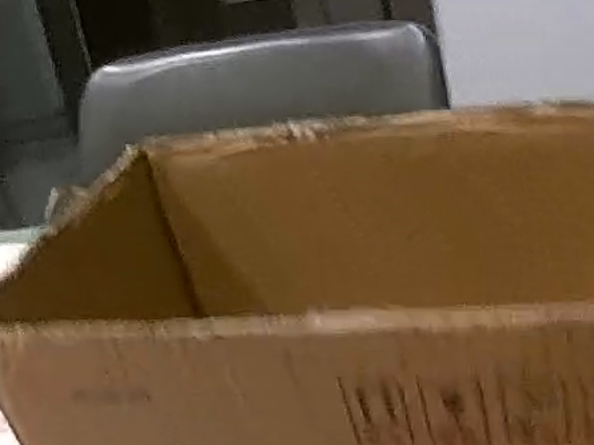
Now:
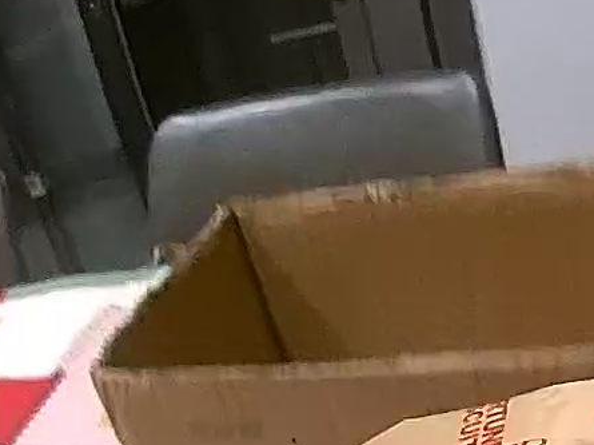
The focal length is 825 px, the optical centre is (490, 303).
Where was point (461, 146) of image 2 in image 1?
[404, 92]
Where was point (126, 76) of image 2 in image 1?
[72, 33]
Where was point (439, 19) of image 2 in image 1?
out of view
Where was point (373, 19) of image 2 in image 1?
out of view
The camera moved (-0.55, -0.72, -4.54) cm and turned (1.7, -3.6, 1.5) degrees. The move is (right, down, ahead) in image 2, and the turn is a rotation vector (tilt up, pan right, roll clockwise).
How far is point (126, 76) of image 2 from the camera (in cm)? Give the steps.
Match in image 1: (72, 33)
Lens distortion: too large to triangulate
Estimated depth ≈ 152.4 cm
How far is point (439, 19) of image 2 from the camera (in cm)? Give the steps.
Match in image 1: out of view, so can't triangulate
Estimated depth ≈ 132.1 cm
